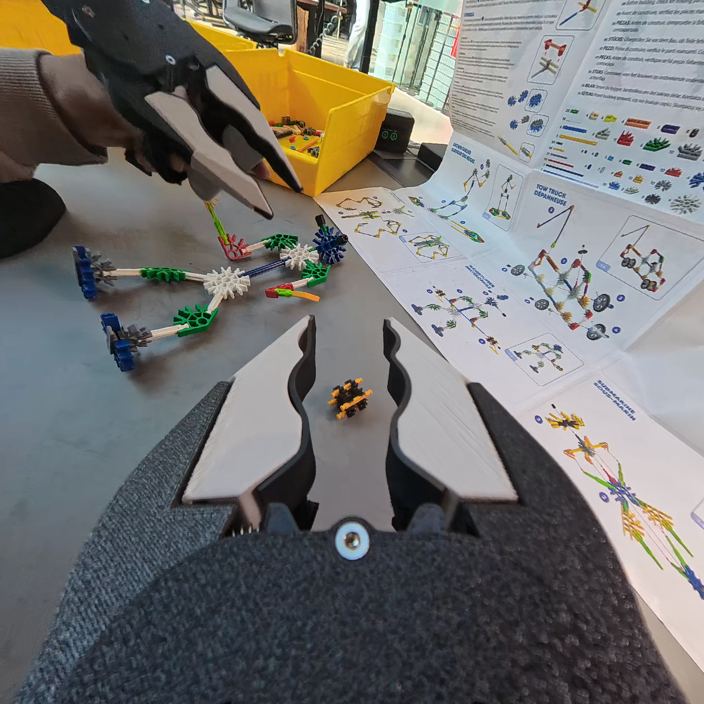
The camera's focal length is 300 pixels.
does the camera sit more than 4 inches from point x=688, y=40 yes
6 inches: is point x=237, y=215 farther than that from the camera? yes
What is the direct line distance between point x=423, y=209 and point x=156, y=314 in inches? 15.1
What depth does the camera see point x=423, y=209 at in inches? 17.5
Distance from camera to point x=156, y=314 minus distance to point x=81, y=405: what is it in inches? 2.1
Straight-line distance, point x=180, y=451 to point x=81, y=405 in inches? 6.4
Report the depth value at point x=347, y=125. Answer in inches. 15.2
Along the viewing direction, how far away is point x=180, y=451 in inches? 2.8
